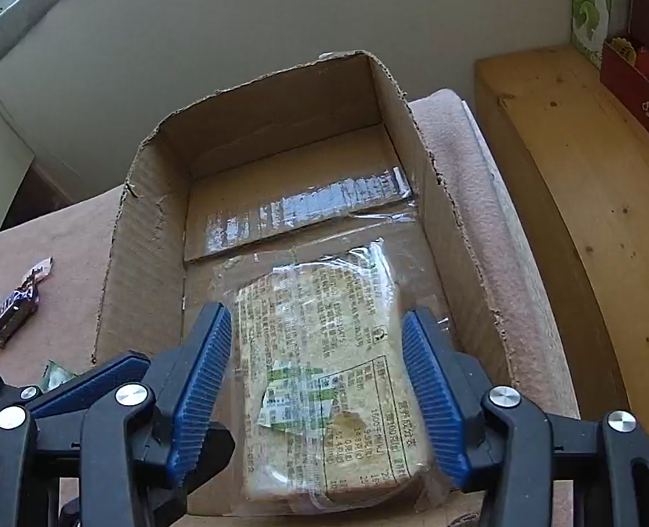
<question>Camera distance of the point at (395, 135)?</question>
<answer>0.252 m.</answer>
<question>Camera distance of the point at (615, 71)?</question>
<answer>0.503 m.</answer>
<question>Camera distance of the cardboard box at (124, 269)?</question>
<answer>0.215 m.</answer>
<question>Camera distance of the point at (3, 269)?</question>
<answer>0.358 m.</answer>
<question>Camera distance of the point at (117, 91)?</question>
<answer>0.662 m.</answer>
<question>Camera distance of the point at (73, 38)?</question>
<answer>0.557 m.</answer>
